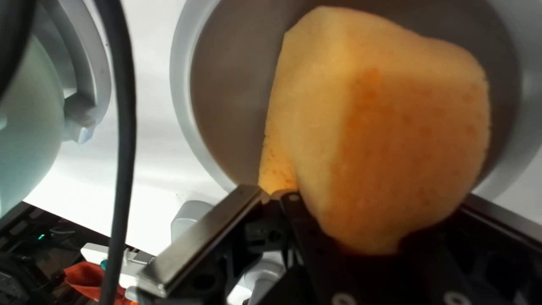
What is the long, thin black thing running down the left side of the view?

A cable

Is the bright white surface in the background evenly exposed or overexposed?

Overexposed in places

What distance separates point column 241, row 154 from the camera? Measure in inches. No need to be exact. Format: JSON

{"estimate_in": 7}

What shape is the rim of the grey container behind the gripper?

Round

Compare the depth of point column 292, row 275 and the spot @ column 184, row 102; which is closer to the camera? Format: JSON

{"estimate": "point column 292, row 275"}

